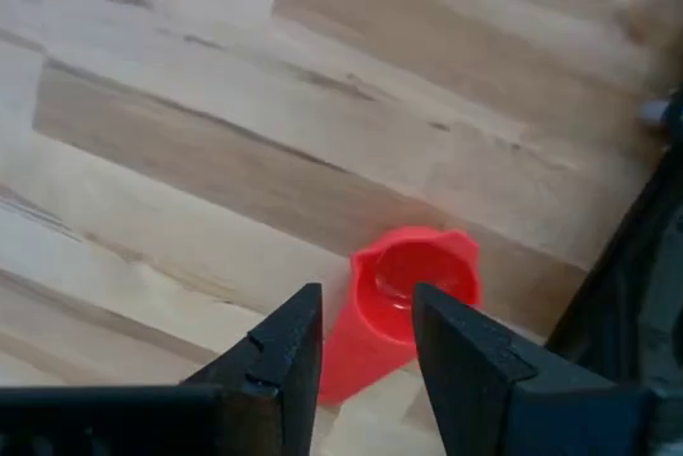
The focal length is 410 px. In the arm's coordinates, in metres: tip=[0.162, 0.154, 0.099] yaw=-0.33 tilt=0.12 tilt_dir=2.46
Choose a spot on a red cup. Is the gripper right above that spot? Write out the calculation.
Red cup: at (419, 253)
Going straight down, the gripper lands at: (377, 198)
Gap right in the image ≈ 0.020 m
Gap up in the image ≈ -0.018 m
Image right, in the arm's axes = (cos(yaw), sin(yaw)) = (cos(-0.33), sin(-0.33)) = (0.946, -0.324)
Image up, in the arm's axes = (-sin(yaw), cos(yaw)) = (0.324, 0.946)
Move = gap right × image right + gap up × image up = 0.020 × (0.946, -0.324) + (-0.018) × (0.324, 0.946) = (0.013, -0.024) m
New position = tip + move = (0.162, 0.154) + (0.013, -0.024) = (0.175, 0.130) m
Distance to move = √(0.013² + (-0.024)²) = 0.027 m
Lined up (within 0.02 m)? 0.027 ≥ 0.02, so no
